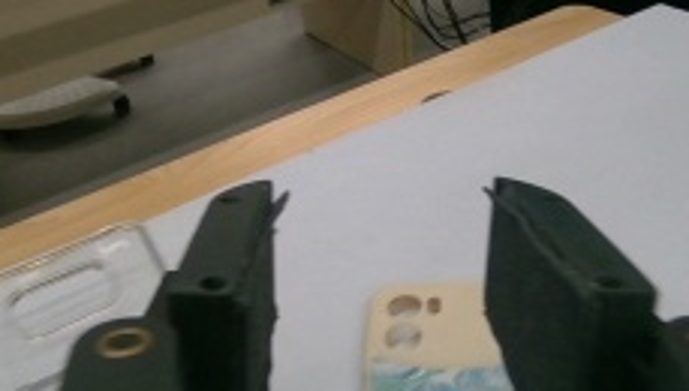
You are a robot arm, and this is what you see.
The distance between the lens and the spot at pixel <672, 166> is 17.3 in.
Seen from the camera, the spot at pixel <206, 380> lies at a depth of 3.0 in.
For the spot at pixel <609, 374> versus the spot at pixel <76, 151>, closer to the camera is the spot at pixel <609, 374>.
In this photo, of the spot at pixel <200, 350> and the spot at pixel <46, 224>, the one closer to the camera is the spot at pixel <200, 350>.
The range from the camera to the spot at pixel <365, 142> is 19.8 in.
